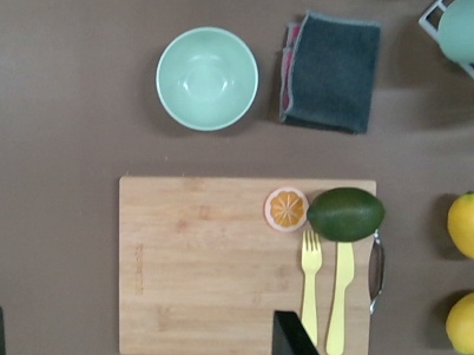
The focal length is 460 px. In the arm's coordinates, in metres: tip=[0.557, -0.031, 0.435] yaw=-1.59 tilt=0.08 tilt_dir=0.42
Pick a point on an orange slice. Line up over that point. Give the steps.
Orange slice: pixel (285, 205)
Where the gripper would land: (173, 188)
Gap right in the picture ≈ 0.143 m
Gap up in the picture ≈ -0.023 m
Picture right, in the arm's axes = (cos(yaw), sin(yaw)) = (cos(-1.59), sin(-1.59)) = (-0.019, -1.000)
Picture up, in the arm's axes = (-sin(yaw), cos(yaw)) = (1.000, -0.019)
Move = gap right × picture right + gap up × picture up = 0.143 × (-0.019, -1.000) + (-0.023) × (1.000, -0.019) = (-0.026, -0.143) m
Goal = tip + move = (0.557, -0.031) + (-0.026, -0.143) = (0.531, -0.174) m
Distance to move = √((-0.026)² + (-0.143)²) = 0.145 m
Lined up already (within 0.02 m)? 0.145 ≥ 0.02, so no
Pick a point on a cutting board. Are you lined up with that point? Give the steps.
Cutting board: pixel (208, 271)
Where the gripper would land: (173, 188)
Gap right in the picture ≈ 0.044 m
Gap up in the picture ≈ -0.110 m
Picture right, in the arm's axes = (cos(yaw), sin(yaw)) = (cos(-1.59), sin(-1.59)) = (-0.019, -1.000)
Picture up, in the arm's axes = (-sin(yaw), cos(yaw)) = (1.000, -0.019)
Move = gap right × picture right + gap up × picture up = 0.044 × (-0.019, -1.000) + (-0.110) × (1.000, -0.019) = (-0.111, -0.042) m
Goal = tip + move = (0.557, -0.031) + (-0.111, -0.042) = (0.446, -0.073) m
Distance to move = √((-0.111)² + (-0.042)²) = 0.119 m
Lined up (within 0.02 m)? 0.119 ≥ 0.02, so no
